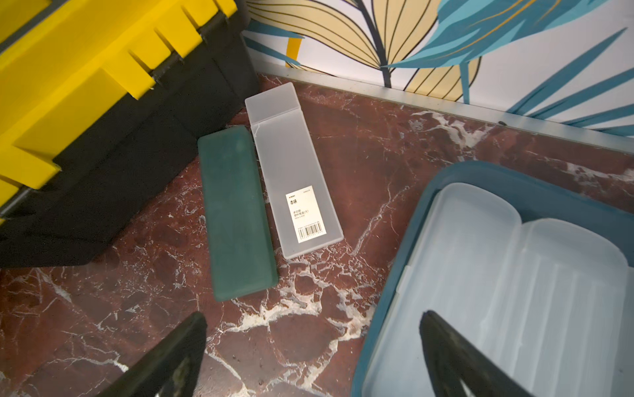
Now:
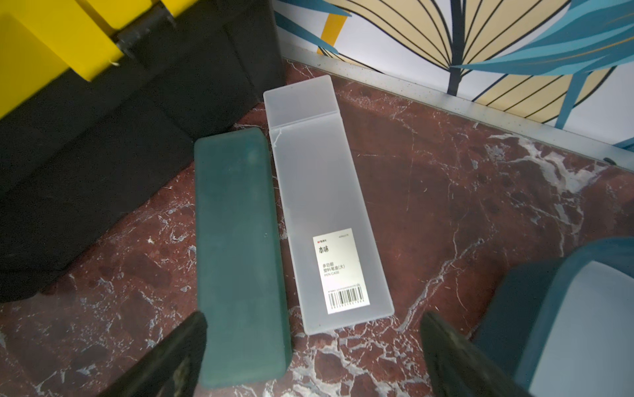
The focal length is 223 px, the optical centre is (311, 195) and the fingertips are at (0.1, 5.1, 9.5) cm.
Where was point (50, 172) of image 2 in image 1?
[108, 163]
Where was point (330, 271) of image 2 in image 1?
[298, 215]
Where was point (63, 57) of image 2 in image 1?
[125, 86]
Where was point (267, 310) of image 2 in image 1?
[257, 246]
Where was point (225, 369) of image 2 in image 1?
[230, 285]
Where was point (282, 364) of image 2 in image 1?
[270, 279]
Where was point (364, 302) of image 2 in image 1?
[322, 232]
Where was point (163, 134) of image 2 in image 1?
[176, 135]
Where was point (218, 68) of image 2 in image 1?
[211, 85]
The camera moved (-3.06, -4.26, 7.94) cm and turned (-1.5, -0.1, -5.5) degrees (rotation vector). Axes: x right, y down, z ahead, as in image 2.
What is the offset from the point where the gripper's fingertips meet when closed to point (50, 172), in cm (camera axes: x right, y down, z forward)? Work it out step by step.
In image 1: (108, 163)
Lens distortion: small
Without the rotation = (108, 163) rotated by (1.5, 0.1, 5.5) degrees = (112, 138)
Parallax in x = 112 − 50 = 62 px
Pixels from centre = 112 − 311 = -199 px
Depth = (focal length × move right − pixels from centre × move ahead) / parallax = (223 × (-3.06) − (-199) × 7.94) / 62 = (-682.38 − (-1580.06)) / 62 = 897.68 / 62 = 14.5 cm
Right of the camera = (x − centre x) × depth / focal length = (50 − 311) × 14.5 / 223 = -17.0 cm
Down from the camera = (y − centre y) × depth / focal length = (172 − 195) × 14.5 / 223 = -1.5 cm
Offset = (right, down, depth) − fingertips = (-17.0, -1.5, 14.5) − (0.1, 5.1, 9.5) = (-17.1, -6.6, 5.0) cm
Would closing now pinch that exact spot? no
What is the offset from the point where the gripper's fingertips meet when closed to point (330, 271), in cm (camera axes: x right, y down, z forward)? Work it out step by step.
In image 1: (298, 215)
Lens distortion: small
Without the rotation = (298, 215) rotated by (1.5, 0.1, 5.5) degrees = (297, 208)
Parallax in y = 208 − 271 = -63 px
Pixels from centre = 208 − 195 = 13 px
Depth = (focal length × move down − pixels from centre × move ahead) / parallax = (223 × (-4.26) − 13 × 7.94) / (-63) = (-949.98 − 103.22) / (-63) = -1053.2 / (-63) = 16.7 cm
Right of the camera ≈ 1.5 cm
Down from the camera ≈ 5.3 cm
Offset = (right, down, depth) − fingertips = (1.5, 5.3, 16.7) − (0.1, 5.1, 9.5) = (1.4, 0.2, 7.2) cm
Would closing now pinch that exact spot? no
